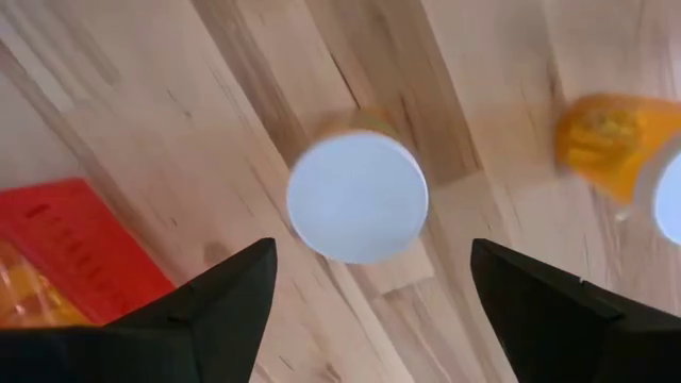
**Question:** Robot, how far forward along the gripper's axis is the white cap at pixel (358,189) from your fingertips? Use mm.
**Answer:** 5 mm.

**Question:** Robot, how far forward along the gripper's axis is the red basket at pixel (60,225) from your fingertips? Use mm.
**Answer:** 42 mm.

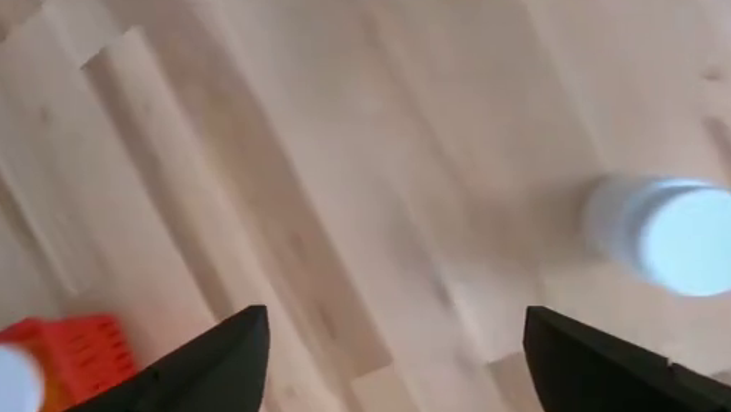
**Question:** Robot, how far forward along the gripper's axis is the red basket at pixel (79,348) from your fingertips? Use mm.
**Answer:** 122 mm.

